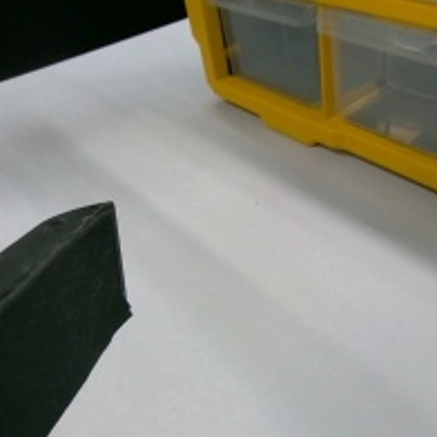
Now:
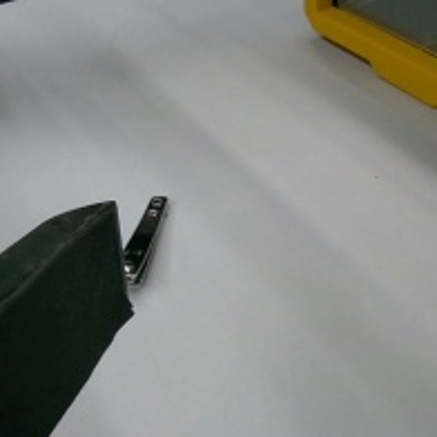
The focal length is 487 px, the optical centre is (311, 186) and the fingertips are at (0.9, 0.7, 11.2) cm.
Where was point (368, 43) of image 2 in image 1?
[258, 101]
